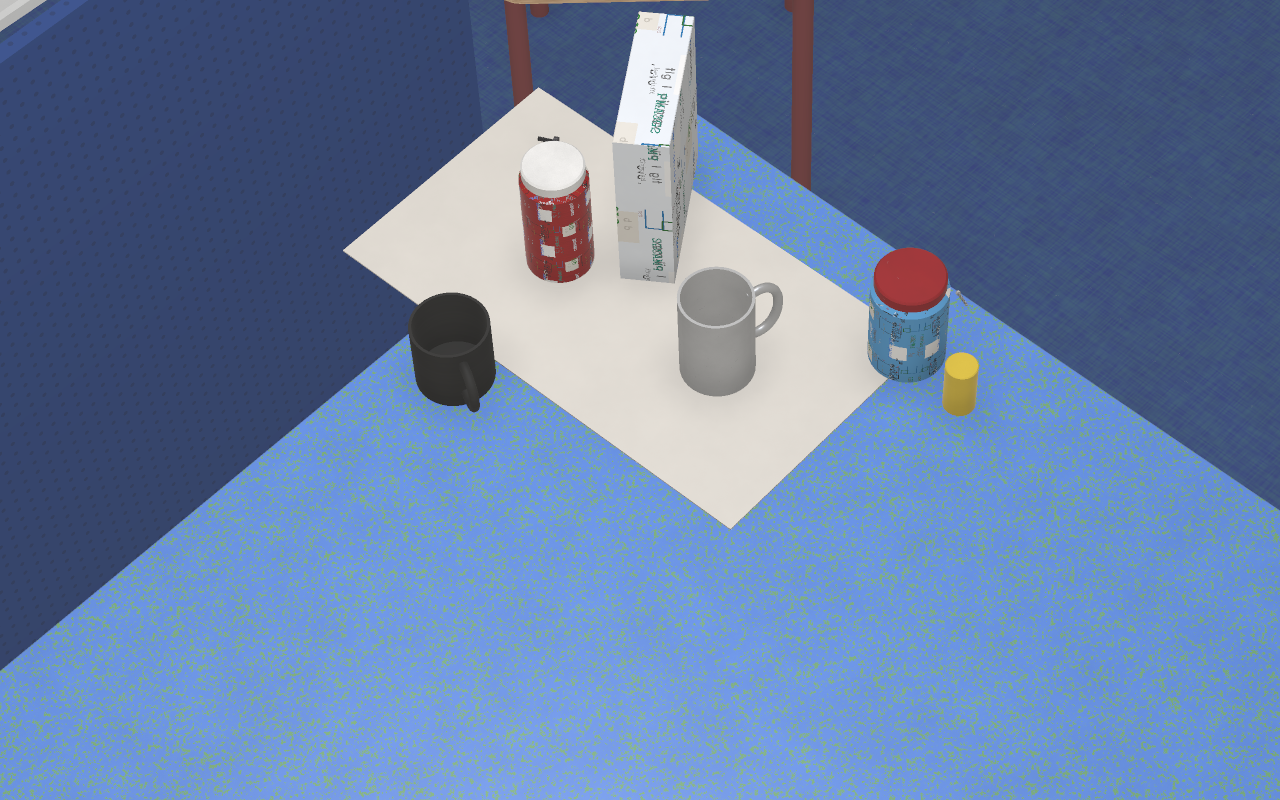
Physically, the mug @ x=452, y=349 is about 11 centimeters in length.
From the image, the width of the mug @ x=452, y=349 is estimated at 8 centimeters.
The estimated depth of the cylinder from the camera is 303 centimeters.
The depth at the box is 301 centimeters.
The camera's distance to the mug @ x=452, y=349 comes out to 313 centimeters.
